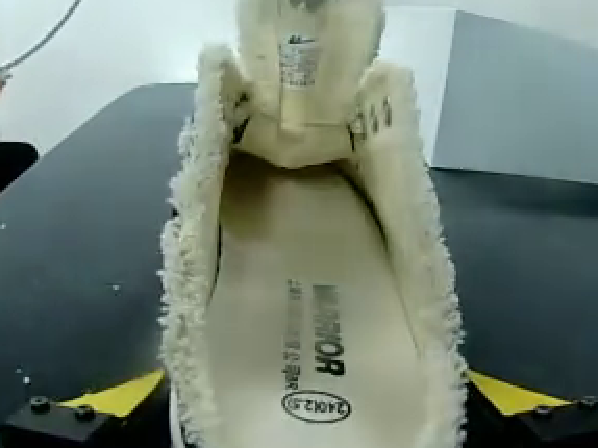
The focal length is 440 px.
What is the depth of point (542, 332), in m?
0.184
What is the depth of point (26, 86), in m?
1.276
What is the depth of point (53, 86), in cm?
130.4
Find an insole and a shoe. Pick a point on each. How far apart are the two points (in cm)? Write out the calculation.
Insole: at (311, 353), depth ≈ 12.1 cm
Shoe: at (269, 407), depth ≈ 10.3 cm
Difference in the image plane ≈ 1.4 cm
Depth difference = 12.1 − 10.3 = 1.8 cm
Total distance = √(difference in the image plane² + depth difference²) = √(1.4² + 1.8²) = 2.3 cm
